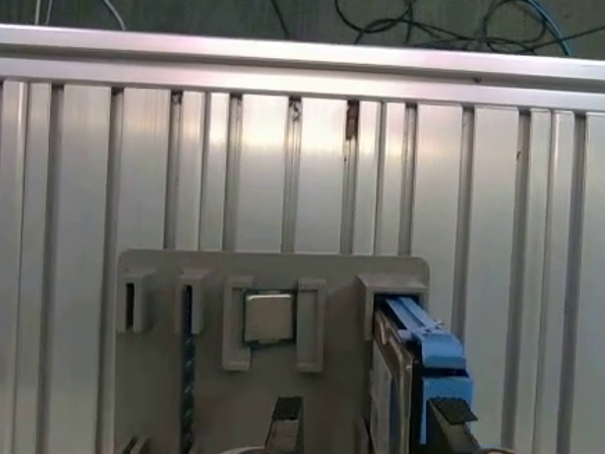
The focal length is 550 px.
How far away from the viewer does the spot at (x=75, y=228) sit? 380 mm or so.
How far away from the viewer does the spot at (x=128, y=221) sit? 379 mm or so.
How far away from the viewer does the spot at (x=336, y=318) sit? 370 mm or so.
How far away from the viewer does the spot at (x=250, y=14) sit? 1200 mm or so.
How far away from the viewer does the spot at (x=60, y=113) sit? 381 mm or so.
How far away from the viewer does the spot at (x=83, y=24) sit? 1209 mm or so.
